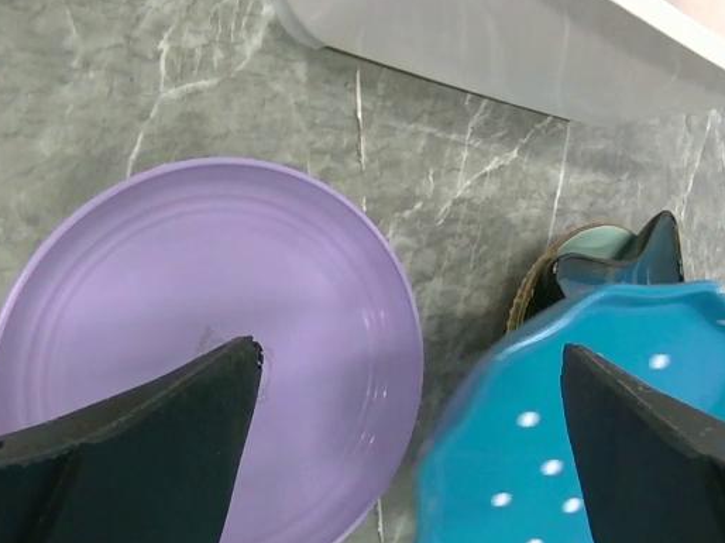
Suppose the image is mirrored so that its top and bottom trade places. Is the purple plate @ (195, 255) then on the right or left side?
Left.
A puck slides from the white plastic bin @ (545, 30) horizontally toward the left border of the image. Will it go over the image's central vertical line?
Yes.
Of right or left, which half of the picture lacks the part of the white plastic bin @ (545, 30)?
Left.
